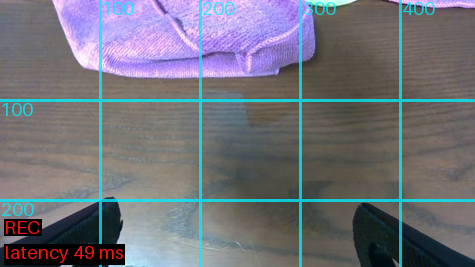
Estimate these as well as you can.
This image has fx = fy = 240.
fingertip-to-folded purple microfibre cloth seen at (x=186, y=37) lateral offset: Left by 4.0 centimetres.
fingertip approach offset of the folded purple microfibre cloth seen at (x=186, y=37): 13.3 centimetres.
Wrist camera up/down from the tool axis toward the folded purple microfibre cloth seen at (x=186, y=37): Up.
